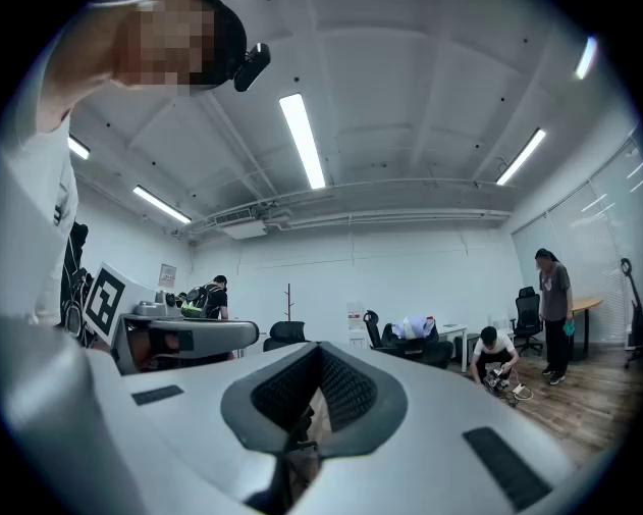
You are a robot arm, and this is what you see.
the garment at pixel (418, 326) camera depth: 61 cm
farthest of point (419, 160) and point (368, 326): point (419, 160)
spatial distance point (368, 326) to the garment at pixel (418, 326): 128 cm
